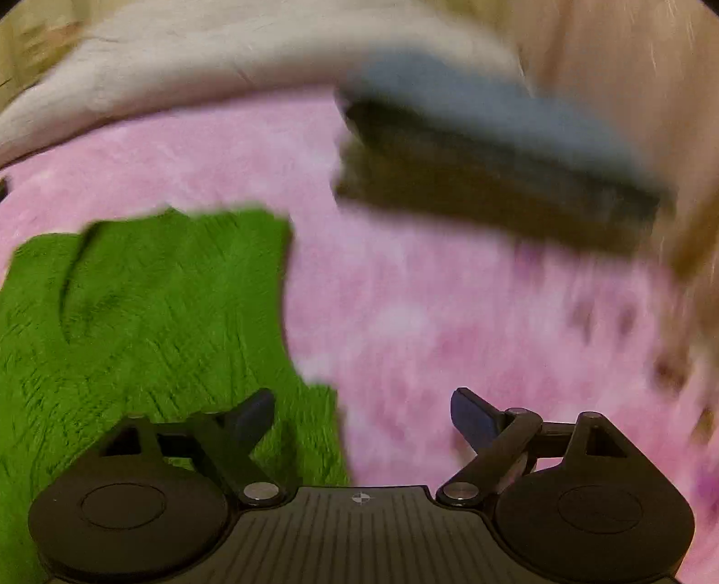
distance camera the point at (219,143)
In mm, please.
381 mm
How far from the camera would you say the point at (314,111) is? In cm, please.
43.2 cm
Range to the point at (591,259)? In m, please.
0.243 m
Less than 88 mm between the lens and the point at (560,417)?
no
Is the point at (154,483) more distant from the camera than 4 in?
no
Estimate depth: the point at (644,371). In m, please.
0.174 m
